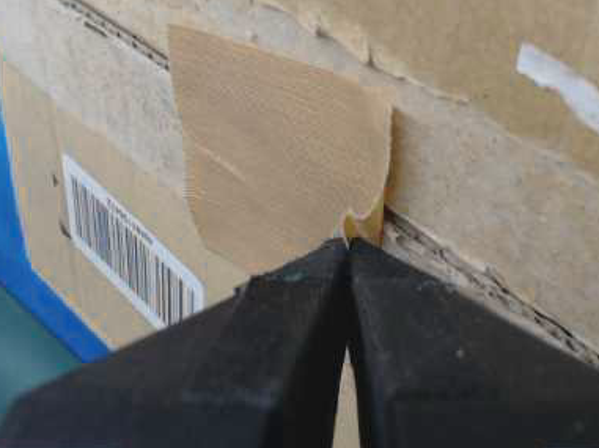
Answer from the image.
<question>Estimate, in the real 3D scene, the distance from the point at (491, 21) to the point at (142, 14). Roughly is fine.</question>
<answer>84 millimetres</answer>
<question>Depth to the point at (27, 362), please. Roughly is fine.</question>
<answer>564 millimetres</answer>
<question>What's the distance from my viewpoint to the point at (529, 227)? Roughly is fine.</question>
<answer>127 millimetres</answer>
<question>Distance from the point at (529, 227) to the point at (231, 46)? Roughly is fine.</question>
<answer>63 millimetres</answer>
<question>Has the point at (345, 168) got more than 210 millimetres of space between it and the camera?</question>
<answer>no</answer>
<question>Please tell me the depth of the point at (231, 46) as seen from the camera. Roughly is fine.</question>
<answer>166 millimetres</answer>
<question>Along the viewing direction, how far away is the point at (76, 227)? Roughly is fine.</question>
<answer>248 millimetres</answer>
